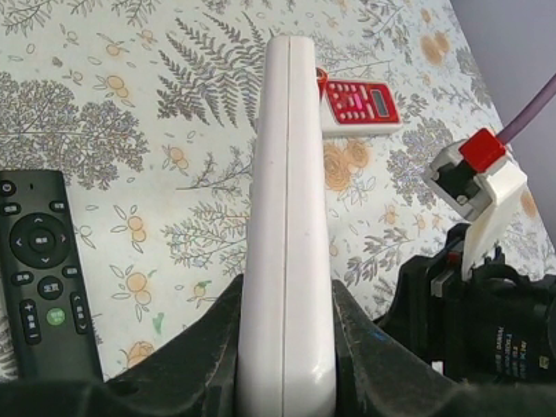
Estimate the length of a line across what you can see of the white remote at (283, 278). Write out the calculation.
Physical span: about 1.6 cm
Opposite edges: (245, 278), (329, 278)
Span in the image = 329 - 245 = 84 px
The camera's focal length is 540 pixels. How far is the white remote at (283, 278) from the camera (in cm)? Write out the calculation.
Depth = focal length * physical span / span in the image = 540 * 1.6 / 84 = 10.3 cm
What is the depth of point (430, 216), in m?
0.547
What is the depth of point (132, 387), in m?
0.077
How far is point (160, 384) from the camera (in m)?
0.079
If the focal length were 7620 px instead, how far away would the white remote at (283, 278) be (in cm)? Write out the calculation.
Depth = focal length * physical span / span in the image = 7620 * 1.6 / 84 = 145.1 cm
